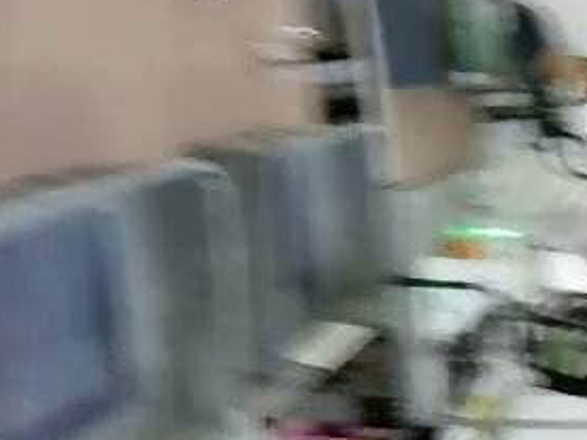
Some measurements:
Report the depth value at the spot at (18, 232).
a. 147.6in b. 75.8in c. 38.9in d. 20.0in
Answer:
d
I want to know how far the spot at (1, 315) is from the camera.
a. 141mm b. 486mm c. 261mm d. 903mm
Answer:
b
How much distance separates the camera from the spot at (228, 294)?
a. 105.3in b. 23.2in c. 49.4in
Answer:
b
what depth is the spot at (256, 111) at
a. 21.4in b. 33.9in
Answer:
b
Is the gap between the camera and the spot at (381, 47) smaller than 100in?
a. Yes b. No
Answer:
a
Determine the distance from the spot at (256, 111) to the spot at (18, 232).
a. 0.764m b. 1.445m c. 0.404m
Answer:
c
